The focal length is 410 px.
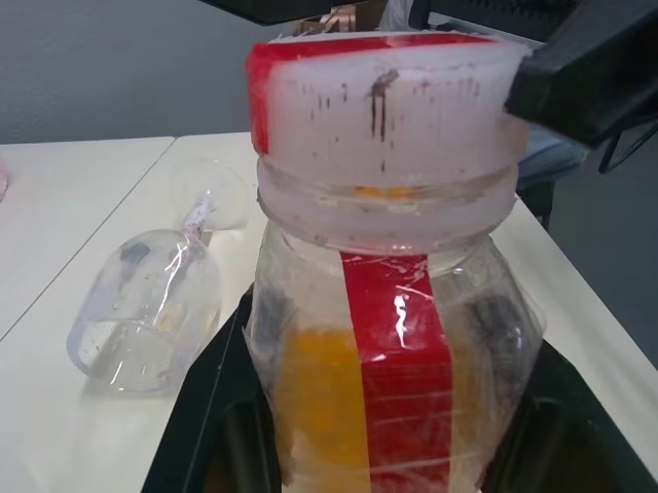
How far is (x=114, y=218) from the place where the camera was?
1.261 ft

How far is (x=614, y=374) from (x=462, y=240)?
229 millimetres

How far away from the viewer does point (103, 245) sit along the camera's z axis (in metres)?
0.35

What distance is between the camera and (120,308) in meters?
0.20

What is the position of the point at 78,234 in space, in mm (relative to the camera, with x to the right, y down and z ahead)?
(-228, -15, 365)

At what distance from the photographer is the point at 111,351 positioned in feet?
0.69

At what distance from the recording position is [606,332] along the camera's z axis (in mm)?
251

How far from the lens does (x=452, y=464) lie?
6.1 centimetres

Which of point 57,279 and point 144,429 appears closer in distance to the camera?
point 144,429

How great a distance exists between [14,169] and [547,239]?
1.976ft

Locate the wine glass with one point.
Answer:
[154, 298]

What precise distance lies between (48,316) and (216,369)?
27.8cm

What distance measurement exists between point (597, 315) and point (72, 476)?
0.31 meters

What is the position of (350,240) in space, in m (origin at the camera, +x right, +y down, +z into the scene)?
(0.003, -0.001, 0.058)

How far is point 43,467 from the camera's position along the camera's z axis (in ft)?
0.62

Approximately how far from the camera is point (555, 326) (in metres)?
0.26

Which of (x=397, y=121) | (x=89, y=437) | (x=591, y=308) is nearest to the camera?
(x=397, y=121)

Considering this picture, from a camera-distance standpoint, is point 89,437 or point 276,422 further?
point 89,437
